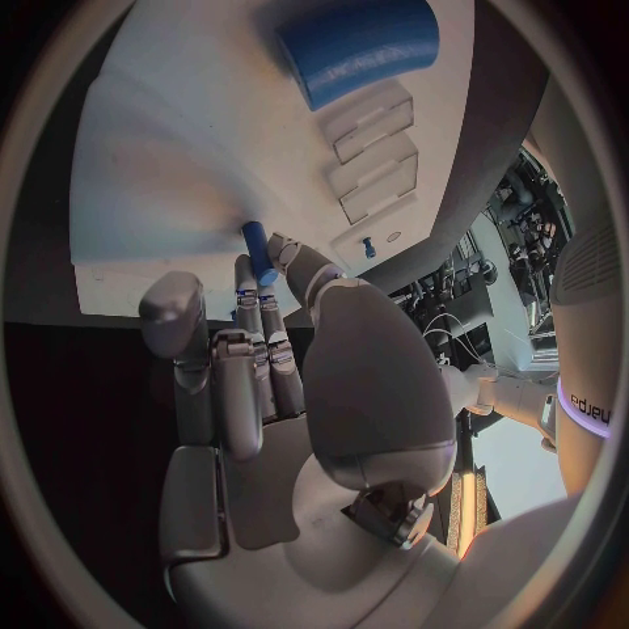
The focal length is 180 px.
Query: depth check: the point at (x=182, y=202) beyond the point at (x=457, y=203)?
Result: no
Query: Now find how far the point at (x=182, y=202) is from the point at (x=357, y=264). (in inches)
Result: 10 inches
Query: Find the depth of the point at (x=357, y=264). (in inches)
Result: 11 inches
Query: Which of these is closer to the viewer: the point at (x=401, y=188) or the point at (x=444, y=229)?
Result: the point at (x=401, y=188)
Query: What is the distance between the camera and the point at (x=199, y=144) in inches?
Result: 3 inches
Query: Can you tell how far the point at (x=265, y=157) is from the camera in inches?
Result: 4 inches
